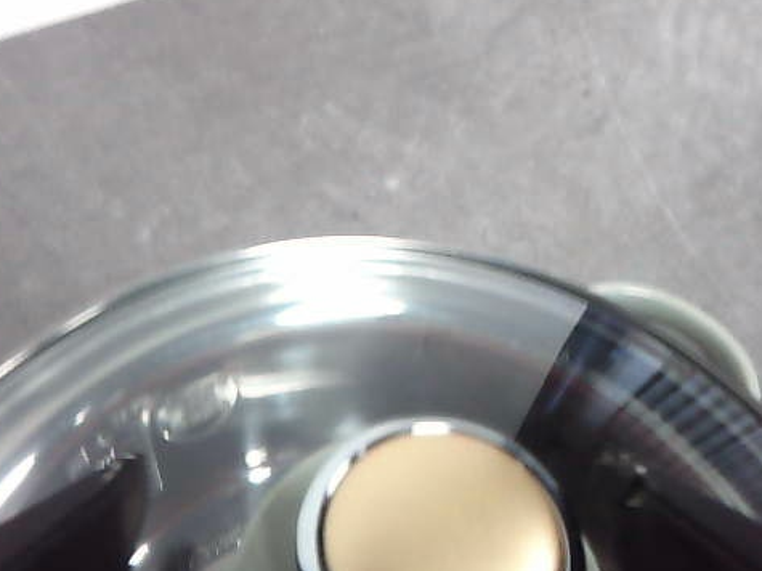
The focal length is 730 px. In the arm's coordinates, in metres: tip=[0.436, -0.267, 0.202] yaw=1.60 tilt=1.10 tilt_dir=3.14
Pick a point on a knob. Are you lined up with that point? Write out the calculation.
Knob: at (433, 555)
Going straight down, the gripper lands at: (372, 472)
Offset right in the image ≈ 0.009 m
Offset up in the image ≈ -0.019 m
Image right, in the arm's axes = (cos(yaw), sin(yaw)) = (cos(1.60), sin(1.60)) = (-0.029, 1.000)
Image up, in the arm's axes = (-sin(yaw), cos(yaw)) = (-1.000, -0.029)
Move = offset right × image right + offset up × image up = 0.009 × (-0.029, 1.000) + (-0.019) × (-1.000, -0.029) = (0.019, 0.010) m
Target = tip + move = (0.436, -0.267) + (0.019, 0.010) = (0.455, -0.257) m
Length of the move = √(0.019² + 0.010²) = 0.021 m
Lined up (within 0.02 m)? 0.021 ≥ 0.02, so no
